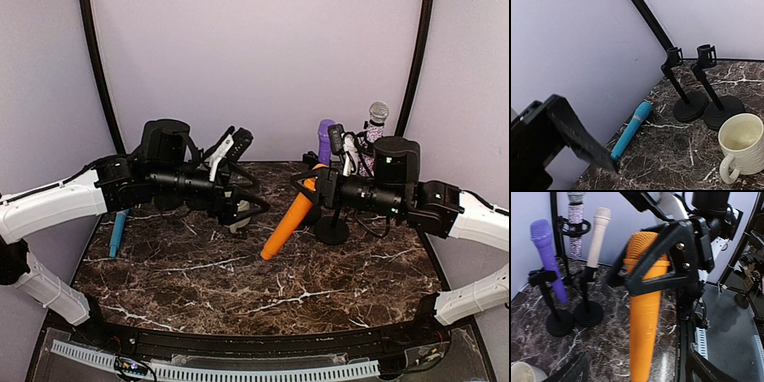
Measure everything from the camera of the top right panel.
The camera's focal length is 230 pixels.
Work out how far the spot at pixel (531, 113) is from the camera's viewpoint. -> 18.7 cm
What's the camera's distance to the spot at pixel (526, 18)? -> 64.1 cm
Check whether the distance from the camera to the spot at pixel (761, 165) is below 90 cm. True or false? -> true
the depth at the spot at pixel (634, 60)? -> 87.4 cm
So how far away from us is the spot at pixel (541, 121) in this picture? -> 18.5 cm
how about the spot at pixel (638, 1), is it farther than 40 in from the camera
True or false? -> false
